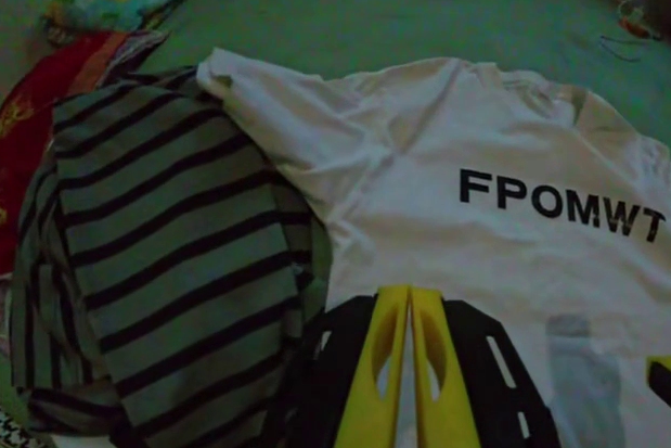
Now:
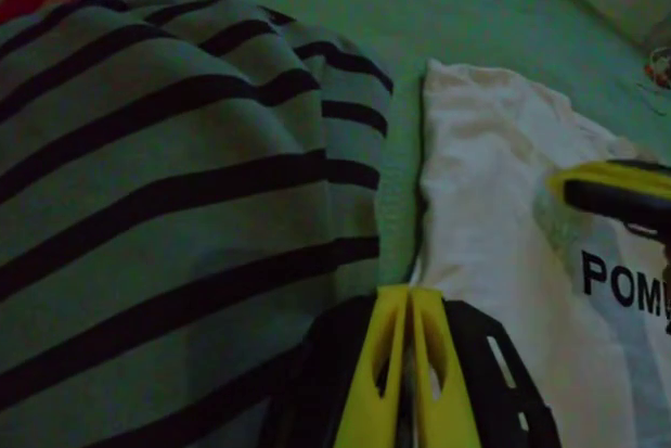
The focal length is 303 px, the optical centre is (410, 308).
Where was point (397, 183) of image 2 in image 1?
hidden
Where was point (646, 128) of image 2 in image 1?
[608, 75]
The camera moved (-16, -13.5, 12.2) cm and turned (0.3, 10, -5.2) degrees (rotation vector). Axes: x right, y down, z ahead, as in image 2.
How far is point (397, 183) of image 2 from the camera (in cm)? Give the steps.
Match in image 1: hidden, so can't triangulate
Depth ≈ 32.5 cm
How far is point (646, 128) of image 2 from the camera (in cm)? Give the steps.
Match in image 1: (608, 75)
Lens distortion: too large to triangulate
Depth ≈ 68.3 cm
